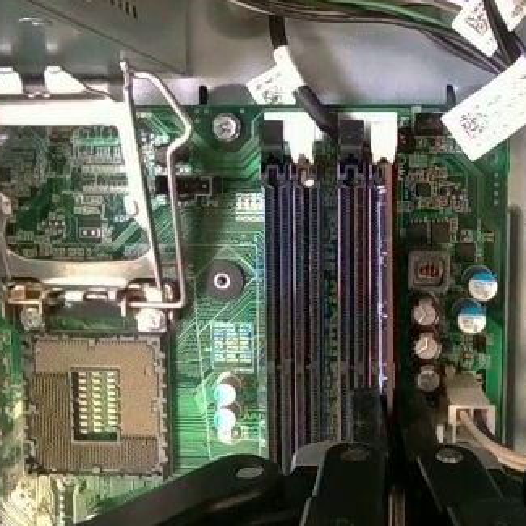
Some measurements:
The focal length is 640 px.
> If you edit the photo so the ram and the open processor socket trade places, would the open processor socket then be on the right or left of the ram?
right
> Excluding the object nearer the left edge of the view, which one remains, the open processor socket or the ram?
the ram
> To drag a selection box from the center of the ram to the center of the open processor socket in top-origin pixel coordinates, would the y displacement be positive or negative?
positive
> Picture a shutter sliding down over the image from the top. Which gets covered first: the open processor socket or the ram?
the ram
